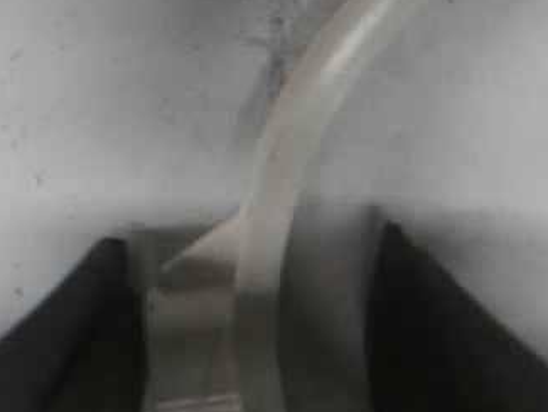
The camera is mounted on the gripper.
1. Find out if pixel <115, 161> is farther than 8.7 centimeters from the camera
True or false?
true
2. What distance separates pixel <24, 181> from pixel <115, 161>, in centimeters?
1.4 centimeters
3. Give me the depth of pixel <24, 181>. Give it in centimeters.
12.2 centimeters
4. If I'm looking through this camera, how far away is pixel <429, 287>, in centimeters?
10.8 centimeters
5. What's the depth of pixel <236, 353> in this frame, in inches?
4.8 inches
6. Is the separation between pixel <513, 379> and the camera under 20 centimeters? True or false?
true
